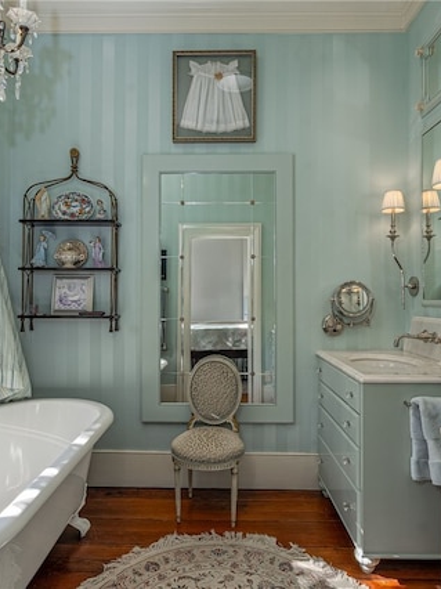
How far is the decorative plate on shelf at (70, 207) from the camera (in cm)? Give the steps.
Edge pixels: (51, 207), (94, 207)
True size ≈ 28.1 cm
Size in the image = 94 - 51 = 43 px
Focal length ≈ 420 px
Depth = focal length · true size / size in the image = 420 · 28.1 / 43 = 274.5 cm
